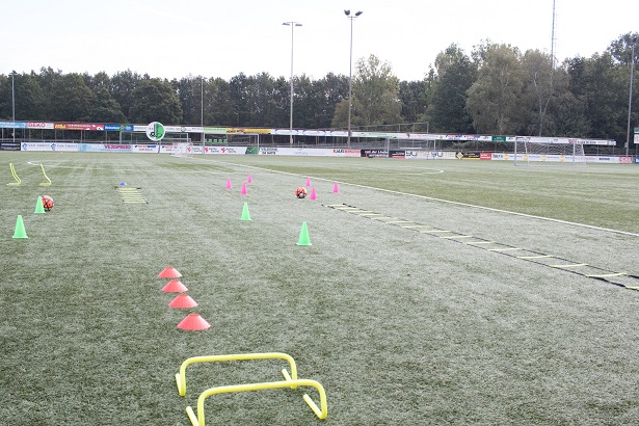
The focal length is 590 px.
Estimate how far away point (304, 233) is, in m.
8.719
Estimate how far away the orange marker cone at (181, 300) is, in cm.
527.0
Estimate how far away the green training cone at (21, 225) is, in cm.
885.2
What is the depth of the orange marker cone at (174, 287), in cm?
585.5
